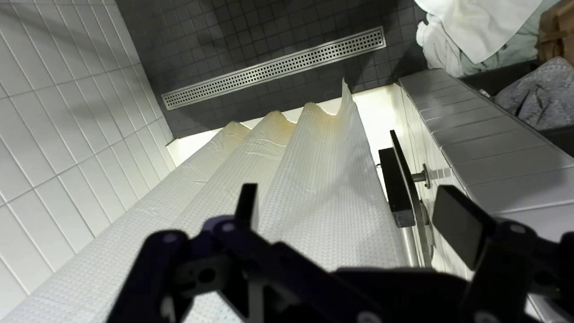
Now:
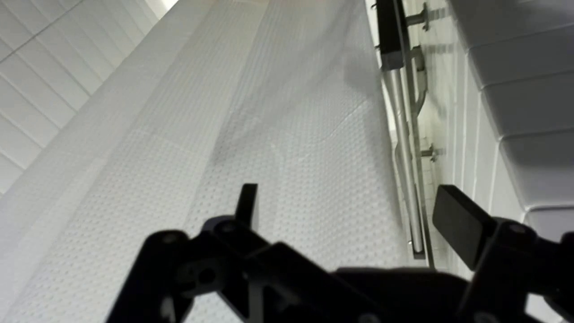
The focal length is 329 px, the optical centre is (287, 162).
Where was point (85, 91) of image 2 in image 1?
[88, 230]
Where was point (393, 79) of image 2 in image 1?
[403, 237]
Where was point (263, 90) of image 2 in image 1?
hidden
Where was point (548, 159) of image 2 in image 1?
out of view
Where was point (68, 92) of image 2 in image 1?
[71, 231]
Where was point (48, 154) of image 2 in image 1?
[30, 302]
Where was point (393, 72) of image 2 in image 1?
[402, 230]
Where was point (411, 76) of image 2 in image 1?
[422, 236]
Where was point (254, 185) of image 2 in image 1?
on the gripper
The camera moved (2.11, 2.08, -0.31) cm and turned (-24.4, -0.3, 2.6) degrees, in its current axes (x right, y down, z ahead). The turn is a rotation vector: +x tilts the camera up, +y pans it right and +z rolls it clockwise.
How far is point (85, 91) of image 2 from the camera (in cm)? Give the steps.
Match in image 1: (88, 230)
Lens distortion: small
With the camera's turn undone = (88, 230) rotated by (24.4, 0.3, -2.6) degrees = (91, 97)
Shift in x = 91 - 85 = 6 px, too small to triangulate
Depth ≈ 105.6 cm
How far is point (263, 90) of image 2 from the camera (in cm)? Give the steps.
Match in image 1: hidden, so can't triangulate
Depth ≈ 50.5 cm
